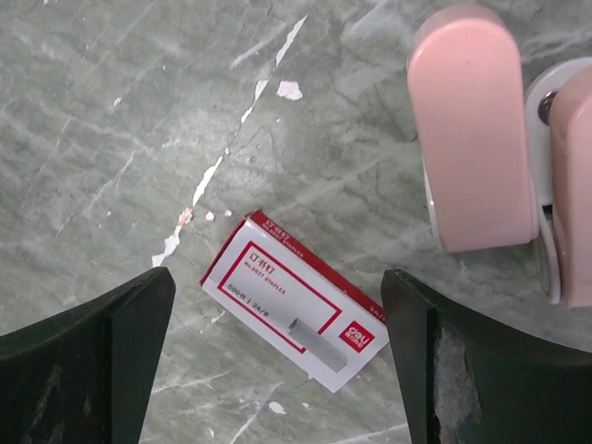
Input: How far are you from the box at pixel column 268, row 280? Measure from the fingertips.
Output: 7 mm
